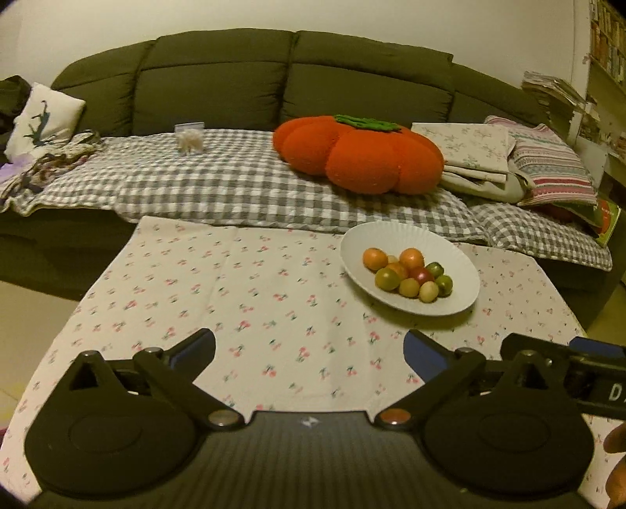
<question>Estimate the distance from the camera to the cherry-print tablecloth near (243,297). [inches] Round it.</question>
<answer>about 14 inches</answer>
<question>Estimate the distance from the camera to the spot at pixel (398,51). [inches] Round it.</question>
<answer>about 31 inches</answer>
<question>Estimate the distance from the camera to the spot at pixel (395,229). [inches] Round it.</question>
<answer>about 18 inches</answer>
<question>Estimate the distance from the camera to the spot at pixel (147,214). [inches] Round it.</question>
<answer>about 18 inches</answer>
